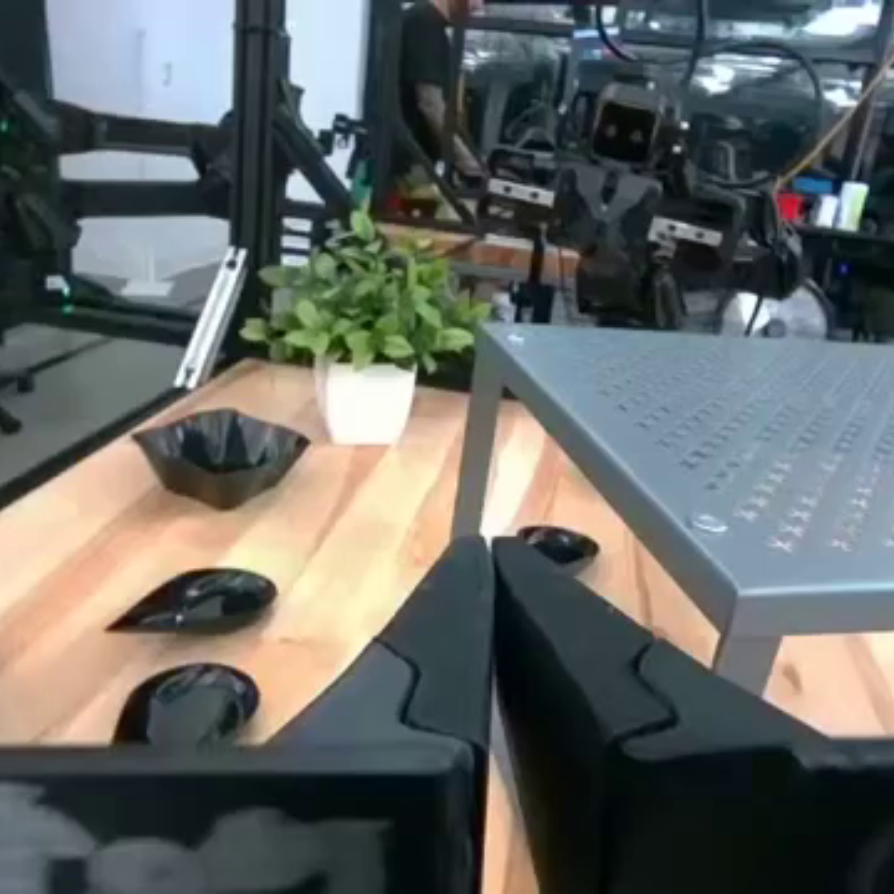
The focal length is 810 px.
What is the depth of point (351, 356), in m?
0.593
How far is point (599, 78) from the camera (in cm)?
60.0
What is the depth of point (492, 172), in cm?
58.6
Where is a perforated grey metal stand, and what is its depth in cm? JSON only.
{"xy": [862, 487], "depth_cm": 22.4}
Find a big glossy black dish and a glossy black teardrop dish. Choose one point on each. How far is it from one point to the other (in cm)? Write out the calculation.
Big glossy black dish: at (222, 455), depth ≈ 53.3 cm
Glossy black teardrop dish: at (574, 547), depth ≈ 48.7 cm
Difference across the image ≈ 23.1 cm
Depth difference = 53.3 - 48.7 = 4.6 cm
Straight-line distance = sqrt(difference across the image^2 + depth difference^2) = sqrt(23.1^2 + 4.6^2) = 23.6 cm
